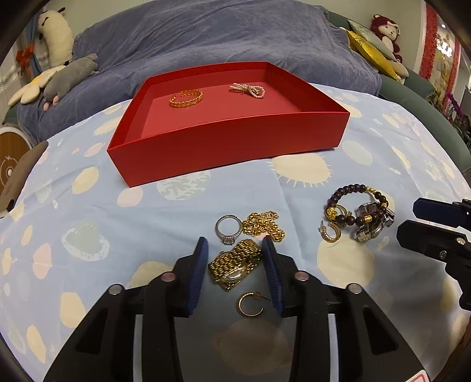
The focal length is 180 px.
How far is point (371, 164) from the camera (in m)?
0.182
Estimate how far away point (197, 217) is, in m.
0.140
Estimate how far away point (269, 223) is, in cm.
13.6
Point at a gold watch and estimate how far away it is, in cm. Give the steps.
Pixel: (235, 264)
Opposite edges: (225, 251), (247, 274)
Size in the image = √((247 − 225)² + (274 − 251)²) = 32 px
Actual size ≈ 2.1 cm
Distance from the camera = focal length × actual size ÷ size in the image = 180 × 2.1 ÷ 32 = 11.8 cm
